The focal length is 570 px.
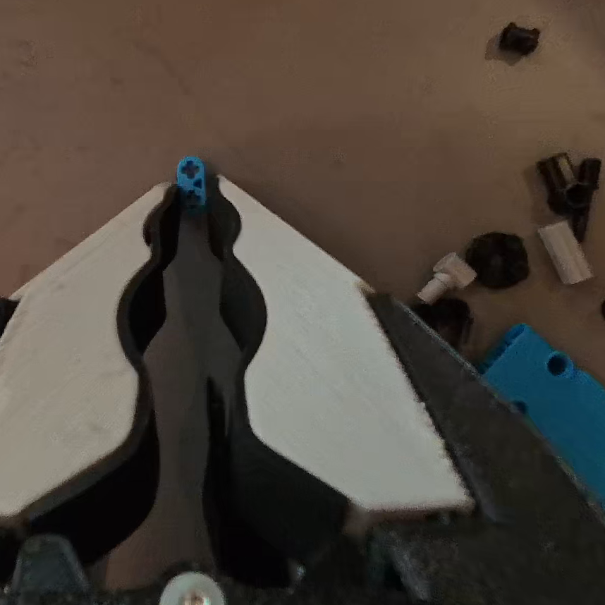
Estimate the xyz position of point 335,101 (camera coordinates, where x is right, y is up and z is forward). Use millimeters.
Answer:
(7, 58, 160)

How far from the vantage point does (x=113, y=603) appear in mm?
53

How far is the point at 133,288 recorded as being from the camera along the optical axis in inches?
3.66

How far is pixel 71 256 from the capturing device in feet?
0.323

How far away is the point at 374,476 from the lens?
0.236 feet

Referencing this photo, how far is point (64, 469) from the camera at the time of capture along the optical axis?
0.066m

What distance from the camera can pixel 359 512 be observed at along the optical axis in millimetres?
68

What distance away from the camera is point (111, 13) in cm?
14.8

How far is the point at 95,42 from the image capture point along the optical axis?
0.147 meters

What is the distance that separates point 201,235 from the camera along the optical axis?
15.2 centimetres
